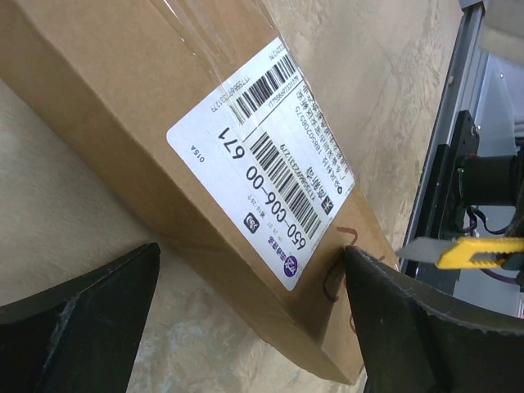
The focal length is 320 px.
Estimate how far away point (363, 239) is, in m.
0.16
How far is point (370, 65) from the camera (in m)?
0.29
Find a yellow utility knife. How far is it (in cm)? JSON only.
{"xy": [468, 253], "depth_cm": 18.4}
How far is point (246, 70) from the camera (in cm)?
11.0
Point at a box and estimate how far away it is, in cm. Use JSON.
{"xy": [182, 98], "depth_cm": 9.7}
